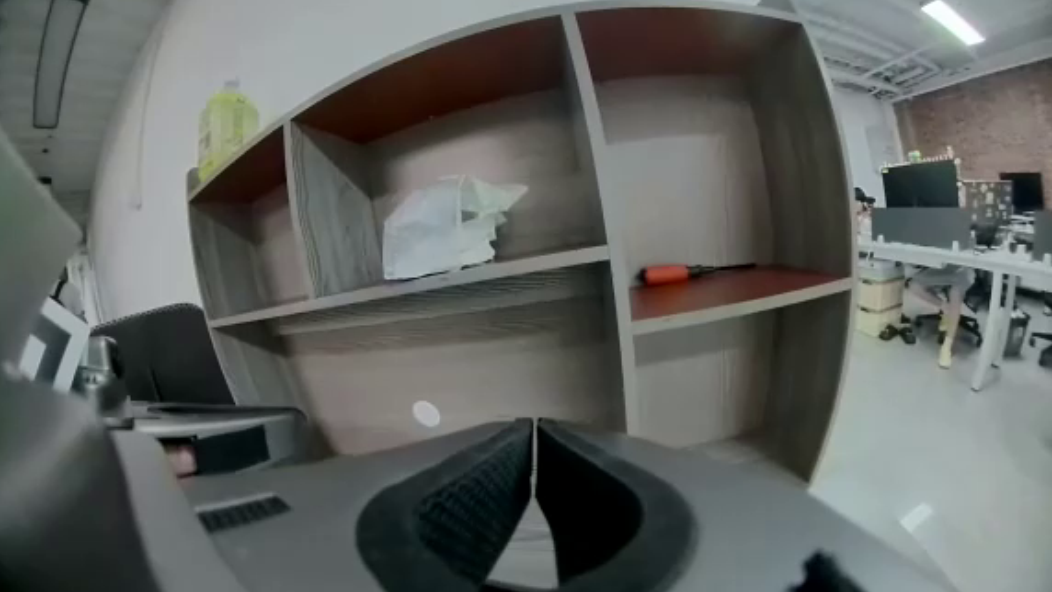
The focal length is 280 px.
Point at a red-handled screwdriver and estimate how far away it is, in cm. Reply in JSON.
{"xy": [659, 273], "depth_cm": 31.7}
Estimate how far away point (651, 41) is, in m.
0.22
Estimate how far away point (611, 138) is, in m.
0.31
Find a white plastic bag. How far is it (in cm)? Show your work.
Location: (445, 225)
Edges: (445, 179), (463, 268)
Apparent size = sqrt((463 - 445)^2 + (268 - 179)^2) = 91 px
Physical size: about 7.5 cm
Depth = focal length * physical size / apparent size = 280 * 7.5 / 91 = 23.1 cm
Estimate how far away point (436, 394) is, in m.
0.40
